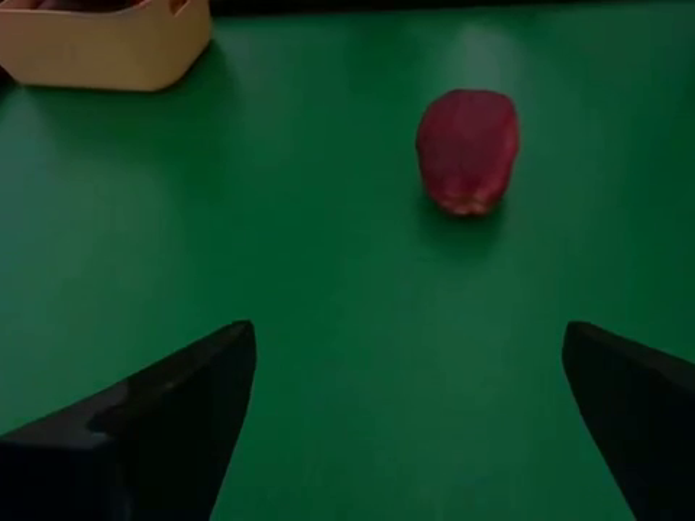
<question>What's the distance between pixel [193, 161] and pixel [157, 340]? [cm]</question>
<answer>15.7 centimeters.</answer>
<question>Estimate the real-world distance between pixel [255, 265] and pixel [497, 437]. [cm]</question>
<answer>17.6 centimeters.</answer>
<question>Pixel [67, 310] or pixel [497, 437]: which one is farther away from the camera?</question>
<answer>Pixel [67, 310].</answer>
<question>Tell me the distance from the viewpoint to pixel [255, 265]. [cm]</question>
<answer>30.5 centimeters.</answer>
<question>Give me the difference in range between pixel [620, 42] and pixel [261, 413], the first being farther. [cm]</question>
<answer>15.9 centimeters.</answer>
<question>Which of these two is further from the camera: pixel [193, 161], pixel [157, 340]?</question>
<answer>Pixel [193, 161].</answer>
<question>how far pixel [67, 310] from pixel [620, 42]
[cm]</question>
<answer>49.0 centimeters.</answer>
